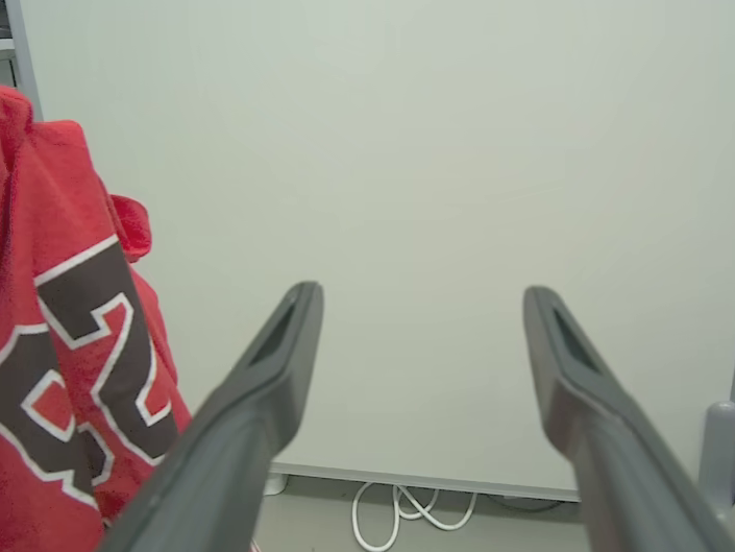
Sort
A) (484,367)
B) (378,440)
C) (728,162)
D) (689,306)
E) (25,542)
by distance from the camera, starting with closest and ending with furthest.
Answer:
1. (25,542)
2. (728,162)
3. (689,306)
4. (484,367)
5. (378,440)

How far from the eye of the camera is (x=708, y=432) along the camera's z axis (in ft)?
2.087

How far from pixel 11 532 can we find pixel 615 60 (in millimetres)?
627

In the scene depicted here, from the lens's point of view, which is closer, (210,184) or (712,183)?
(712,183)

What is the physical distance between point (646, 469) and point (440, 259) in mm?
616

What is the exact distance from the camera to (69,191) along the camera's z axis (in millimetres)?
184

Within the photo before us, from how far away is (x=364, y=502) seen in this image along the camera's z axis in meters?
0.864

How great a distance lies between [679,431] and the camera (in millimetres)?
649

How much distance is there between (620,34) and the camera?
0.531m

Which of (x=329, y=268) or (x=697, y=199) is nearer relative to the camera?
(x=697, y=199)

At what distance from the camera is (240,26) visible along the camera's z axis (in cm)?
65.6

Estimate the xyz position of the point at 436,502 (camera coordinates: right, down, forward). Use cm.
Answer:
(11.4, 37.8, 84.2)

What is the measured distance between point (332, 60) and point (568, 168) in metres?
0.319

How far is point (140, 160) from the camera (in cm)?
75.9

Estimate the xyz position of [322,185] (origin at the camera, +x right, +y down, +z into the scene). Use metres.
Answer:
(-0.059, -0.121, 0.690)

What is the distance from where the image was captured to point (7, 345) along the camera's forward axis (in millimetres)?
162

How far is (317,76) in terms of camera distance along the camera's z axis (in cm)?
64.7

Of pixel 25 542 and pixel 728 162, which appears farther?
pixel 728 162

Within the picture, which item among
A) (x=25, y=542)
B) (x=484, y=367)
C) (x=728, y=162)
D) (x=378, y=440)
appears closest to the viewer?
(x=25, y=542)

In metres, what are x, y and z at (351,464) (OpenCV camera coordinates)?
(-0.025, 0.301, 0.822)

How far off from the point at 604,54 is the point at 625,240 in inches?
8.60

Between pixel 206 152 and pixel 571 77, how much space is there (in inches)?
19.05
